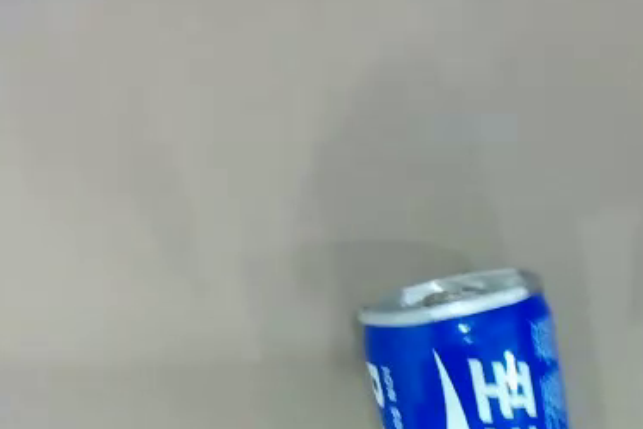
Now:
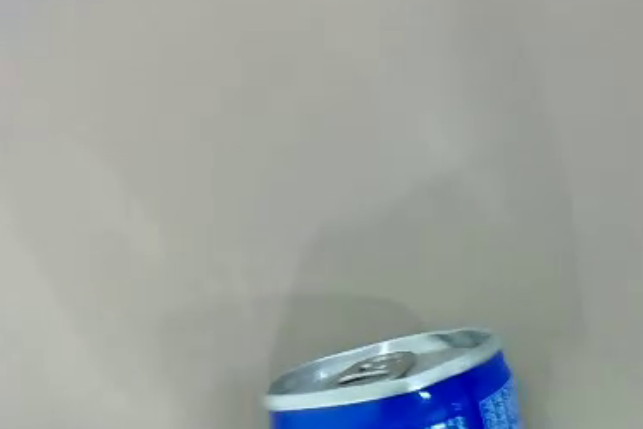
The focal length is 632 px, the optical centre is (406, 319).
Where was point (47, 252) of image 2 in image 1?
[103, 209]
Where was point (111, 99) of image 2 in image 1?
[162, 82]
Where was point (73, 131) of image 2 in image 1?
[128, 108]
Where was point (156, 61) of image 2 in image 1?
[202, 51]
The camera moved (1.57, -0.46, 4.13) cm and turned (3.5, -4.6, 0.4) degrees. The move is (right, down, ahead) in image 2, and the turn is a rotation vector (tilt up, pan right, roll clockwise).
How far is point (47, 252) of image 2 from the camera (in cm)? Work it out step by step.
Same point in image 1: (103, 209)
Lens distortion: too large to triangulate
Depth ≈ 15.2 cm
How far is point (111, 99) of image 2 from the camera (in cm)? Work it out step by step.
Same point in image 1: (162, 82)
Lens distortion: too large to triangulate
Depth ≈ 14.8 cm
